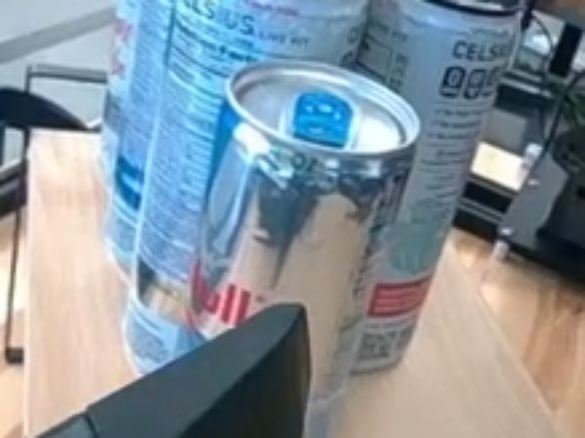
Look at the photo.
For my depth test, please say which of the surface at (199,180) and the surface at (420,343) is the farther object. surface at (420,343)
For my depth test, please say which of the surface at (428,81) and the surface at (260,249) is the farther object. surface at (428,81)
For my depth test, please say which of the surface at (22,20) and the surface at (313,428) is the farther object. surface at (22,20)
How far off is the surface at (556,327) from whoever took this picture (metres)? Digits only. 0.661
How long would a straight line from the surface at (199,180) to the surface at (428,81) be (metres)? Digits only. 0.078
